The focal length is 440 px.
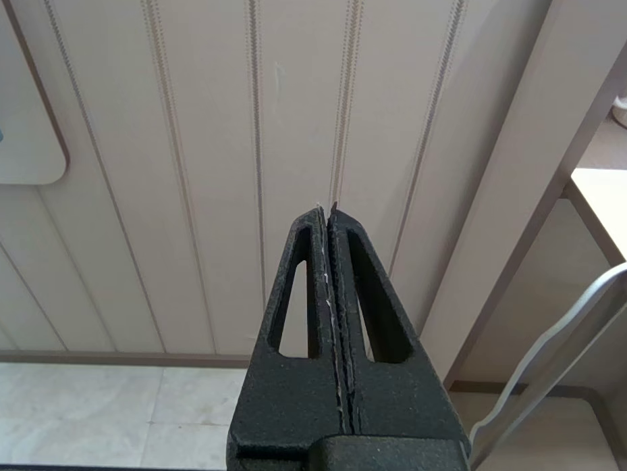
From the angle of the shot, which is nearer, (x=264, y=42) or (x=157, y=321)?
(x=264, y=42)

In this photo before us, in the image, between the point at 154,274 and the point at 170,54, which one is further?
the point at 154,274

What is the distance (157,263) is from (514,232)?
0.551 metres

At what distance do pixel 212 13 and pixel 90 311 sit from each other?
2.038ft

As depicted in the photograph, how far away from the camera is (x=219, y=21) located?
48.2 cm

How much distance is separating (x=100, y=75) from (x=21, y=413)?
84.8 cm

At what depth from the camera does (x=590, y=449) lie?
1.045 metres

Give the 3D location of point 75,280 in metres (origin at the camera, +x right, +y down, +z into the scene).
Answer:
(-0.433, 0.081, 0.764)

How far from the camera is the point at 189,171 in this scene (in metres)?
0.611

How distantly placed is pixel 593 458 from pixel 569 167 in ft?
3.043

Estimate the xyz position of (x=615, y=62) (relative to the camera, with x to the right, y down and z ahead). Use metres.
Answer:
(0.230, -0.132, 0.348)

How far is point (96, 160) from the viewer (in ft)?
1.952

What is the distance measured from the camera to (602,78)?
0.363 meters

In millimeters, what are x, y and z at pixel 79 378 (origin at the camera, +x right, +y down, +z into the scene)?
(-573, 348, 1025)

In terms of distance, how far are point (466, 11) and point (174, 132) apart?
1.235 ft

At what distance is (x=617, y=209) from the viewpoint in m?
0.420

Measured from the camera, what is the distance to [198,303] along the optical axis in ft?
2.672

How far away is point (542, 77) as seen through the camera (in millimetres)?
457

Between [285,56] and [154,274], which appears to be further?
[154,274]

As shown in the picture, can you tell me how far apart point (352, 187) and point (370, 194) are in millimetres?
31

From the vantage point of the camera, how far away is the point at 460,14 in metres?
0.487
